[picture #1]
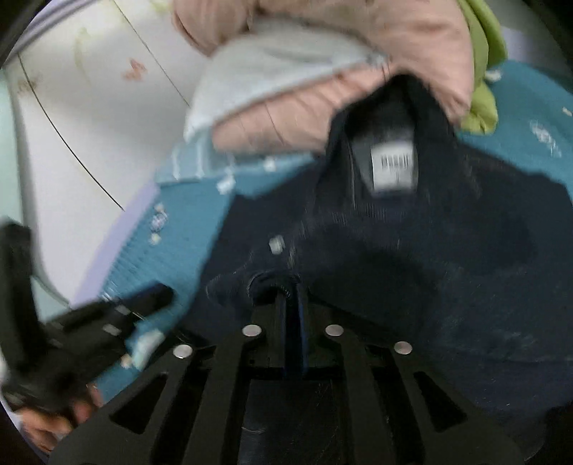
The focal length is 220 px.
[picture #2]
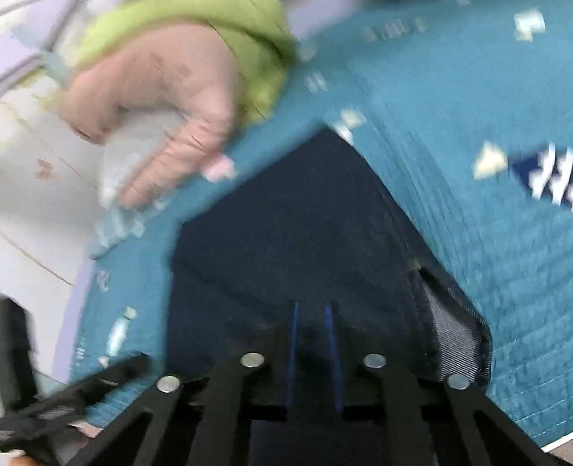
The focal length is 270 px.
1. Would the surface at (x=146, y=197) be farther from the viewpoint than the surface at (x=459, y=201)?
yes
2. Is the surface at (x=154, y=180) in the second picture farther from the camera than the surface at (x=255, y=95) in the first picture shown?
yes
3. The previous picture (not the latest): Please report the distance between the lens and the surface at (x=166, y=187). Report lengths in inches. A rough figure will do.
24 inches
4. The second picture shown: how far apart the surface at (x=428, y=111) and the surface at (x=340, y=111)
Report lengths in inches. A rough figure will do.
6 inches
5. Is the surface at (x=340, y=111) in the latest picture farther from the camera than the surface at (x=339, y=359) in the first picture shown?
yes
